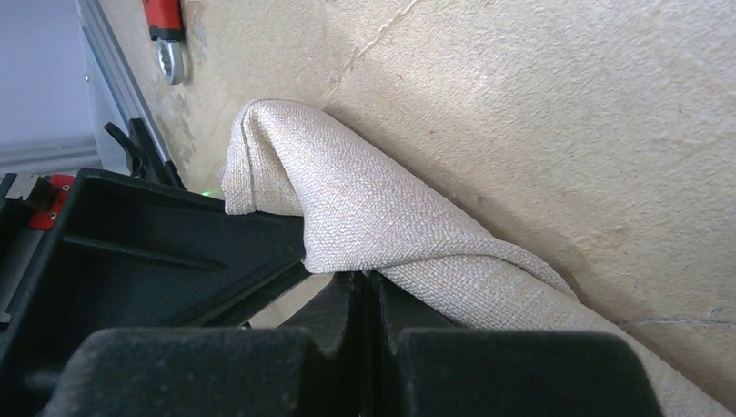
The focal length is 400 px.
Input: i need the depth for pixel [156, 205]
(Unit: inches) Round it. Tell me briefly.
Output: In this image, the depth of pixel [156, 205] is roughly 5 in.
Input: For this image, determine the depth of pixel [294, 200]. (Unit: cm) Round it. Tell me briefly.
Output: The estimated depth of pixel [294, 200] from the camera is 13 cm.
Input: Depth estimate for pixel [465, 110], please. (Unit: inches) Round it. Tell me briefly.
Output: Pixel [465, 110] appears at a camera distance of 4 in.
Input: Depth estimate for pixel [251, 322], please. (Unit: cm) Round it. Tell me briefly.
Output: Pixel [251, 322] is at a depth of 30 cm.
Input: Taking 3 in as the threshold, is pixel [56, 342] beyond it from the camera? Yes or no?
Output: yes
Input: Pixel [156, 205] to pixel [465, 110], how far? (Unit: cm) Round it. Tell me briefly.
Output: A string stretched from pixel [156, 205] to pixel [465, 110] would measure 11 cm.
